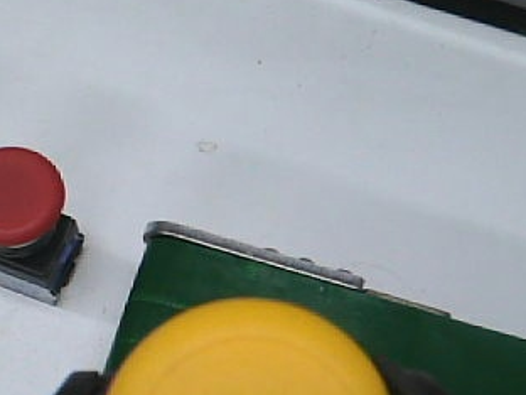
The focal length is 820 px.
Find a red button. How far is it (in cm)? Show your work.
Pixel: (9, 196)
Endpoints: (8, 147), (8, 245)
Size in the image = 245 - 147 = 98 px
Real size ≈ 3.6 cm
Depth = focal length · real size / size in the image = 820 · 3.6 / 98 = 30.1 cm
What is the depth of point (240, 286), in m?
0.291
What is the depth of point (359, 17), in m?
0.424
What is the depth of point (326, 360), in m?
0.109
